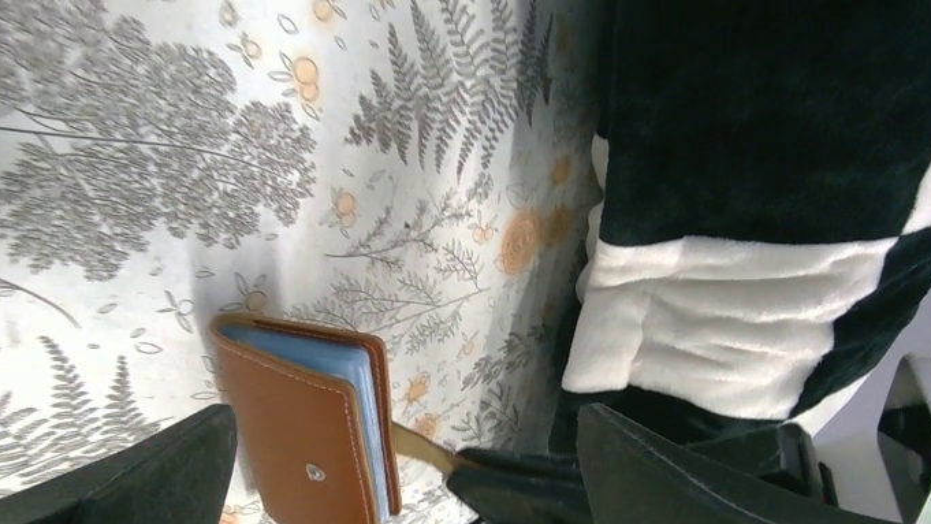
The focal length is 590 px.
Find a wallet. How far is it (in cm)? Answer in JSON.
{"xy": [304, 376], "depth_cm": 20.9}
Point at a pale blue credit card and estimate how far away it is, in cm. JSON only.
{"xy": [335, 359], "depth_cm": 21.3}
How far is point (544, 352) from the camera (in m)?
0.467
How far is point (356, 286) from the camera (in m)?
0.295
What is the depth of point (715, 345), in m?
0.363
